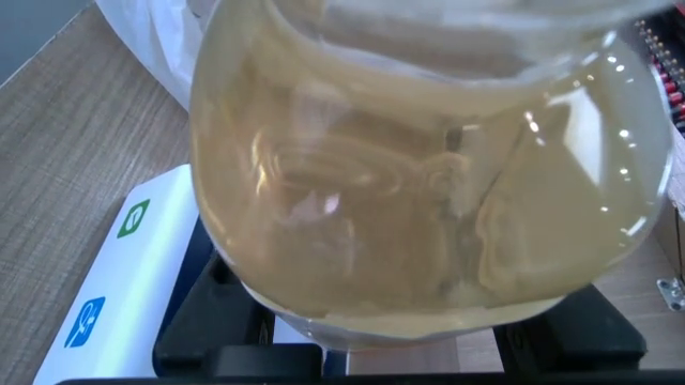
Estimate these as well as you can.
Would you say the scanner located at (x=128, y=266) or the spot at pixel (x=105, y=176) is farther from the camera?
the spot at pixel (x=105, y=176)
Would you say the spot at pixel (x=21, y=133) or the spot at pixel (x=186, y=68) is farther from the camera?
the spot at pixel (x=186, y=68)
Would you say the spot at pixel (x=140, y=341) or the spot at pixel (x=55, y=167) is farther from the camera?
the spot at pixel (x=55, y=167)
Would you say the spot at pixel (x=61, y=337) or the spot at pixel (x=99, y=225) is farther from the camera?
the spot at pixel (x=99, y=225)
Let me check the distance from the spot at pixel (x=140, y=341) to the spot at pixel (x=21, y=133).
113 mm
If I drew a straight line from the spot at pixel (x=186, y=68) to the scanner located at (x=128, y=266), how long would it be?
108 mm
